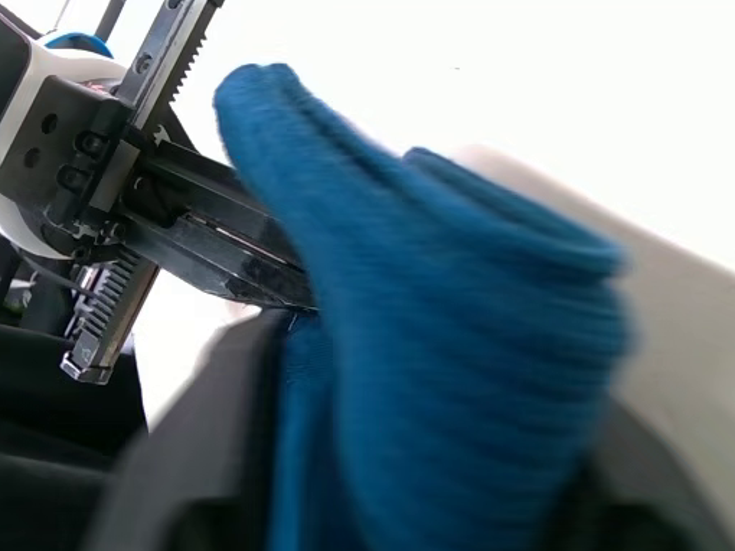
The actual distance between pixel (175, 221) and pixel (309, 387) is close to 0.084 meters.
The range from the camera to pixel (309, 387) is 0.072 meters.
The direct distance between pixel (691, 28) and pixel (438, 388) works out to 0.084 meters.
The direct distance between pixel (669, 452) and pixel (425, 117) works out to 0.100 meters.
